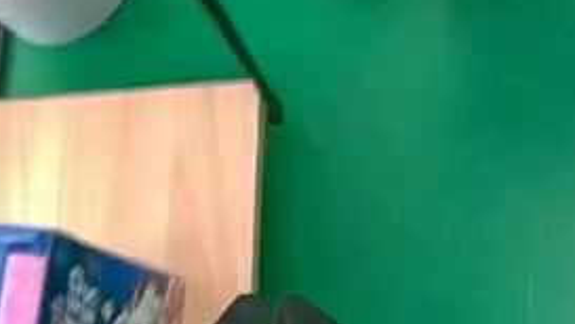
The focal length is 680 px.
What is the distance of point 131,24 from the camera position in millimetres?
427

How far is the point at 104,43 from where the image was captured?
0.43 meters

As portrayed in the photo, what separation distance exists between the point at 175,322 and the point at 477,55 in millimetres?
207

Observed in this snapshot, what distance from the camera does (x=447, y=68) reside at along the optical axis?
375mm

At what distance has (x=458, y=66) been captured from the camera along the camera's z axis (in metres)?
0.37

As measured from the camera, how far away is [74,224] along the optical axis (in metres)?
0.35

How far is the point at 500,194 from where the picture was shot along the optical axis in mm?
349

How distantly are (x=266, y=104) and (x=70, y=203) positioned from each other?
11.5 cm

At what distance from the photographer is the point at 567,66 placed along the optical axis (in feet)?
1.19

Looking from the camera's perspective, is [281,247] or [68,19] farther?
[68,19]

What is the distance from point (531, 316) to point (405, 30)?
0.534 ft

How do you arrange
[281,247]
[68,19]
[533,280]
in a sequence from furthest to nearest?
[68,19] > [281,247] > [533,280]

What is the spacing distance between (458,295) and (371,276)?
0.04m

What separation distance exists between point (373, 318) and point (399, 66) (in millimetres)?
136

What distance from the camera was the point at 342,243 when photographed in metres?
0.36

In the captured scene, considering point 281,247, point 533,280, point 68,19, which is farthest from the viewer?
point 68,19

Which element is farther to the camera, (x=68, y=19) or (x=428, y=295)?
(x=68, y=19)

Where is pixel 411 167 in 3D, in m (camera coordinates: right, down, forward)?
(0.063, 0.003, 0.363)

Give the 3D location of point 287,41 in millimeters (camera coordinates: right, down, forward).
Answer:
(-1, -69, 400)

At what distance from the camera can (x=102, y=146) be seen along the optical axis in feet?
1.17

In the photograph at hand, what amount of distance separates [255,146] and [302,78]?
0.229 feet

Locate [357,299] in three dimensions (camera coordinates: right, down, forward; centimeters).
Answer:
(3.4, 7.0, 34.8)
